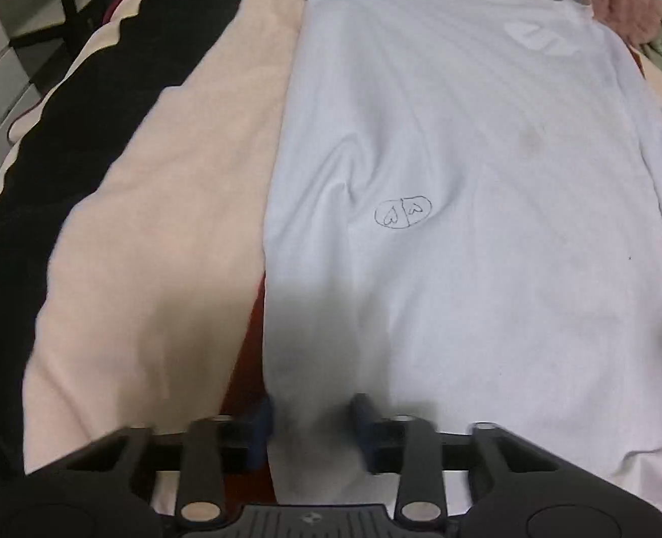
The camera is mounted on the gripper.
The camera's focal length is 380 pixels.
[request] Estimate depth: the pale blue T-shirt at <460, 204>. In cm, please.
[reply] It's 21.1 centimeters away.
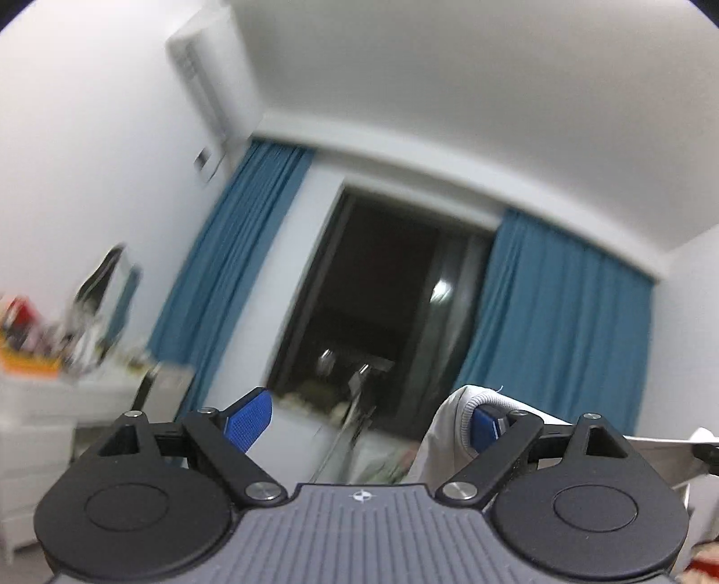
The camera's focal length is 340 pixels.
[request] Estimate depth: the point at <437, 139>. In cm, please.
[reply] It's 183.0 centimeters away.
